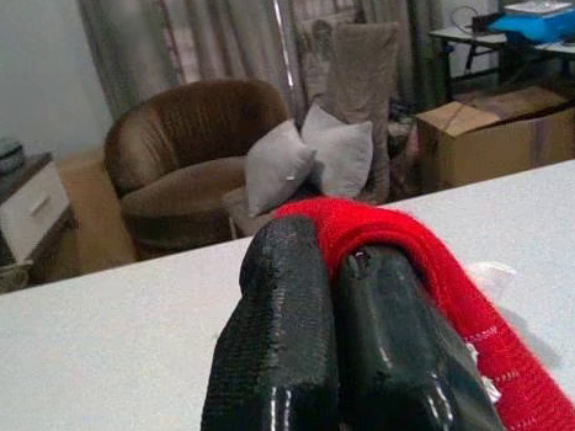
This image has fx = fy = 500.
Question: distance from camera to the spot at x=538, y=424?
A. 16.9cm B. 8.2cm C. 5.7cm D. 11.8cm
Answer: B

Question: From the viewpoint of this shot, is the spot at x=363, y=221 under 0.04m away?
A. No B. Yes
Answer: A

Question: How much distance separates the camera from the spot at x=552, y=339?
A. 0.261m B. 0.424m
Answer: B

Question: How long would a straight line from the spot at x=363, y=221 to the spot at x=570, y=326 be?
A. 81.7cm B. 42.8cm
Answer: B

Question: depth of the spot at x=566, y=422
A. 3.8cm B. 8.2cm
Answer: B

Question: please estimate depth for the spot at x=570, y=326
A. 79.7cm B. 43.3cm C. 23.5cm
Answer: B

